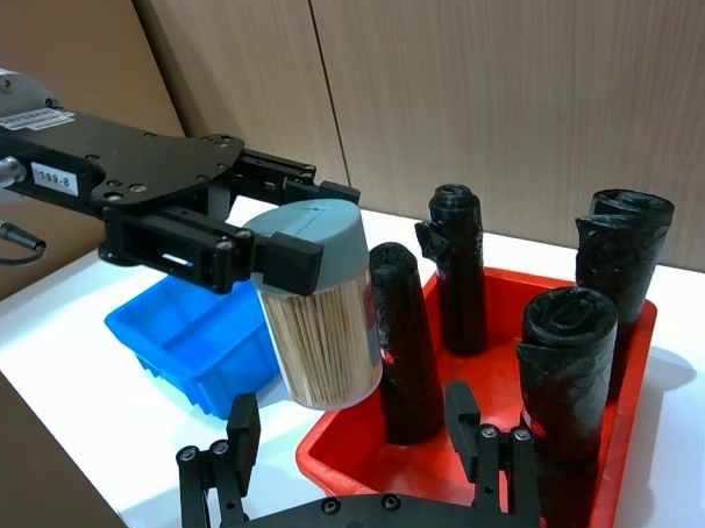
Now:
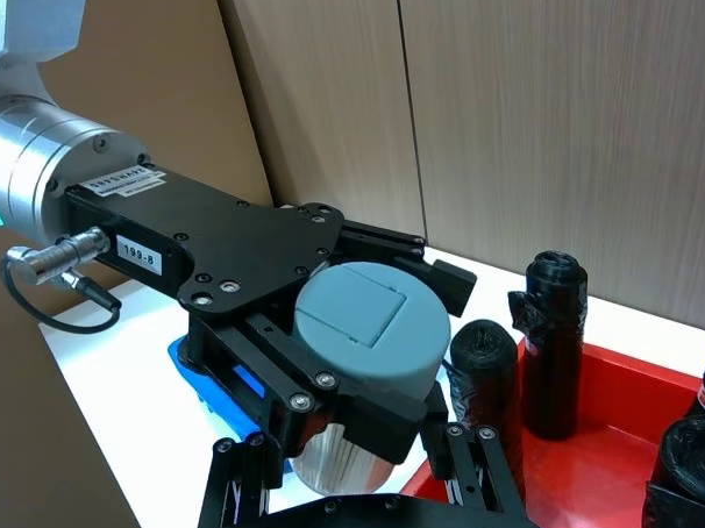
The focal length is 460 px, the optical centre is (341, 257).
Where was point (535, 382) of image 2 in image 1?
[447, 304]
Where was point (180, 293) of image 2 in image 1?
[93, 195]
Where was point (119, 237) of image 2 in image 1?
[33, 164]
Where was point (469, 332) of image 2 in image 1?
[376, 253]
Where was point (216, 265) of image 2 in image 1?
[126, 175]
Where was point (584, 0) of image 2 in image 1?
out of view
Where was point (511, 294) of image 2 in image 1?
[417, 225]
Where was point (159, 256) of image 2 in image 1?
[74, 177]
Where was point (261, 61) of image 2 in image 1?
[175, 36]
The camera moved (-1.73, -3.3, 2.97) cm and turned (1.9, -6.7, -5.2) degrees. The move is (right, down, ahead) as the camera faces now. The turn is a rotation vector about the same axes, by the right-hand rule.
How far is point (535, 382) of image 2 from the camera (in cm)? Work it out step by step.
Same point in image 1: (447, 304)
Lens distortion: small
Without the rotation = (447, 304) rotated by (-1.9, 6.7, 5.2) degrees = (500, 334)
Shift in y = 334 − 382 = -48 px
Pixels from centre = 334 − 257 = 77 px
Depth = (focal length × move down − pixels from centre × move ahead) ÷ shift = (460 × (-3.3) − 77 × 2.97) ÷ (-48) = (-1518 − 228.69) ÷ (-48) = -1746.69 ÷ (-48) = 36.4 cm
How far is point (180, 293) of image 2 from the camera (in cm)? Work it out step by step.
Same point in image 1: (93, 195)
Lens distortion: small
Without the rotation = (93, 195) rotated by (-1.9, 6.7, 5.2) degrees = (165, 195)
Shift in y = 195 − 293 = -98 px
Pixels from centre = 195 − 257 = -62 px
Depth = (focal length × move down − pixels from centre × move ahead) ÷ shift = (460 × (-3.3) − (-62) × 2.97) ÷ (-98) = (-1518 − (-184.14)) ÷ (-98) = -1333.86 ÷ (-98) = 13.6 cm
